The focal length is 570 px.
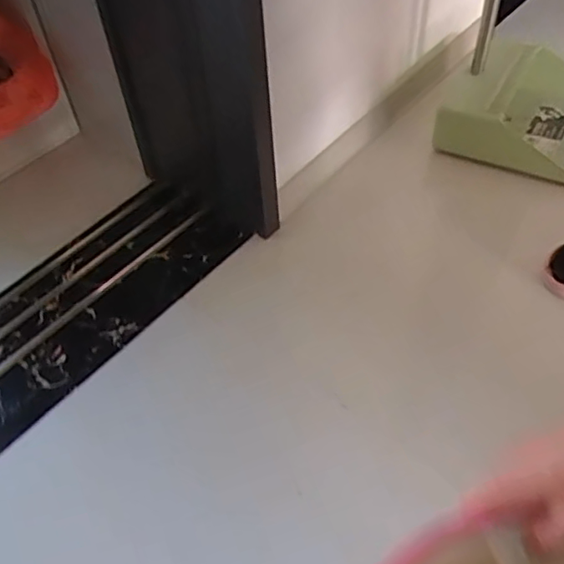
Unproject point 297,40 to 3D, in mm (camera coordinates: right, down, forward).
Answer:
(21, -340, 830)

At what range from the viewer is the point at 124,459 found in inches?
28.35

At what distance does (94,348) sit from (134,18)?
45.6cm

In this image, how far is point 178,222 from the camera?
0.969 metres

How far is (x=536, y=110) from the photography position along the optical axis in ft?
3.543

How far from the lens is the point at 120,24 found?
795mm

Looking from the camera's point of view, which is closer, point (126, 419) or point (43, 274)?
point (126, 419)

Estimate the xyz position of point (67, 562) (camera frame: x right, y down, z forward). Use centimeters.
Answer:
(-26.3, 34.4, 67.3)

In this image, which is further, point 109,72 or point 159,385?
point 109,72

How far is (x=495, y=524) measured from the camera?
362mm

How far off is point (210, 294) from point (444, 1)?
0.704m

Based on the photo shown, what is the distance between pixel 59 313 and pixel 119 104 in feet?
1.560

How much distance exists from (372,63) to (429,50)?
0.187 metres

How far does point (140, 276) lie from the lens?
88.1 centimetres

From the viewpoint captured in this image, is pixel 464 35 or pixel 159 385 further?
pixel 464 35

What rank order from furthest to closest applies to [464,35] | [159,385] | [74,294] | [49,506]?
[464,35]
[74,294]
[159,385]
[49,506]

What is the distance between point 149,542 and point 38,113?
0.779m

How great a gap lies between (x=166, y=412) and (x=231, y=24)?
60.6cm

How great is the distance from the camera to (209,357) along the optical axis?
0.814 m

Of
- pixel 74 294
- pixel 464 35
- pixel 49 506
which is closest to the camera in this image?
pixel 49 506

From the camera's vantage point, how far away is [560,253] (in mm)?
819

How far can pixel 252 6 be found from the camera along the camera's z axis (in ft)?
2.990

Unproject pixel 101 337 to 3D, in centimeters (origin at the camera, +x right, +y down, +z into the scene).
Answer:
(-25.8, 7.9, 80.1)
